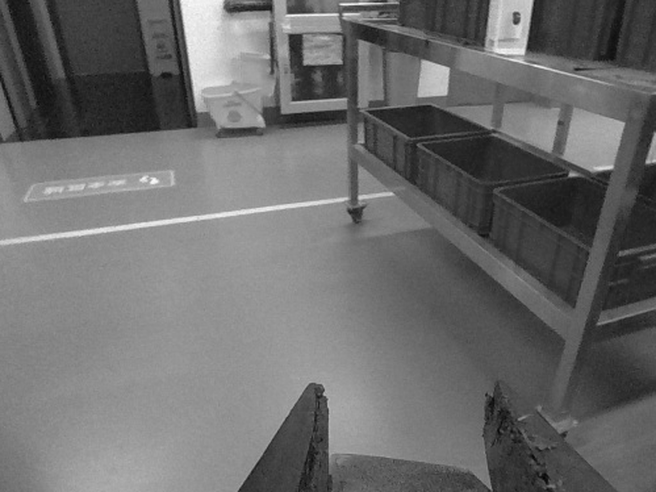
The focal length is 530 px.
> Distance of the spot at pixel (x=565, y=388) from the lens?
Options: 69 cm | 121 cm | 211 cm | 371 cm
121 cm
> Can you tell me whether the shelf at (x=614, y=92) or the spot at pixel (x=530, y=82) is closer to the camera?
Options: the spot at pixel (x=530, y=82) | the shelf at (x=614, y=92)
the shelf at (x=614, y=92)
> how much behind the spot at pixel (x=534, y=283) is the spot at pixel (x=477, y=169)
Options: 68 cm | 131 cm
68 cm
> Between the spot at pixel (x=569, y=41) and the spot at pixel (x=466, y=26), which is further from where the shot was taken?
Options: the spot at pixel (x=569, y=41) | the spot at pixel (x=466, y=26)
the spot at pixel (x=466, y=26)
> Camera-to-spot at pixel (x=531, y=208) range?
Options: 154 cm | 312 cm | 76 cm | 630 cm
154 cm
